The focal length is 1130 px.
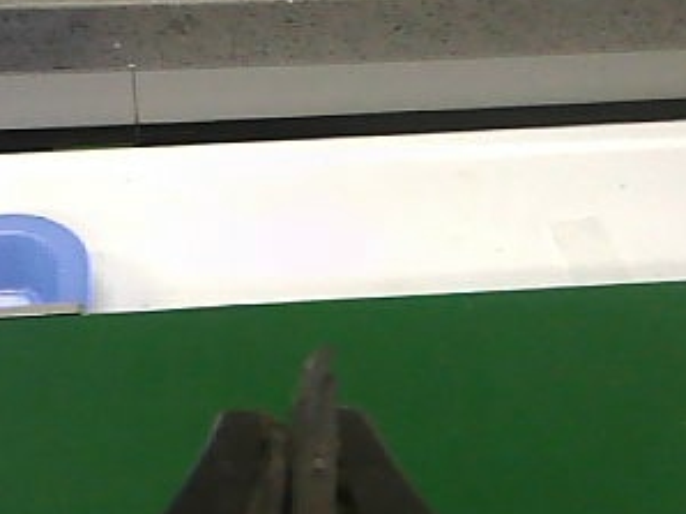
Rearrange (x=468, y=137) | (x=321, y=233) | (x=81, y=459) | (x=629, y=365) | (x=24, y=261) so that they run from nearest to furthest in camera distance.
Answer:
(x=81, y=459), (x=629, y=365), (x=24, y=261), (x=321, y=233), (x=468, y=137)

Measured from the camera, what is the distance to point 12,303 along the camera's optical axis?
52.8cm

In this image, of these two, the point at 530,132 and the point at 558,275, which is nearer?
the point at 558,275

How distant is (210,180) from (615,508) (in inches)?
11.39

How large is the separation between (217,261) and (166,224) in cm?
3.7

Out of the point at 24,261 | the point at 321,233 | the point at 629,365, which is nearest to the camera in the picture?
the point at 629,365

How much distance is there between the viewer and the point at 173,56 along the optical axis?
0.57m

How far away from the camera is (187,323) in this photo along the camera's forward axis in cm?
44.4

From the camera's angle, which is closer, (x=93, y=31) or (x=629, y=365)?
(x=629, y=365)

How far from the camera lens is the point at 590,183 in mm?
618

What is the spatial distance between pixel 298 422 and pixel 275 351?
31.9 centimetres

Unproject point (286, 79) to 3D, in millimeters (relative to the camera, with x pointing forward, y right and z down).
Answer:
(609, -31, -96)

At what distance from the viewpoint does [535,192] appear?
610mm

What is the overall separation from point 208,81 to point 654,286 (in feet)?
0.85

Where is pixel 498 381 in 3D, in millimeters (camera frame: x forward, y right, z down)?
(436, 59, 47)

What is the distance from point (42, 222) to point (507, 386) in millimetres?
235

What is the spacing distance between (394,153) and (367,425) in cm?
51.7

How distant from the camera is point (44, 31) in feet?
1.81

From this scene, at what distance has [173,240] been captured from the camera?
1.866 ft

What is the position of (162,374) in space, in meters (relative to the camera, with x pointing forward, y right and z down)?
(0.427, -0.069, 0.045)

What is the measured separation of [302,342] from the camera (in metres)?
0.44

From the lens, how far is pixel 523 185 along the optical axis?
24.16 inches
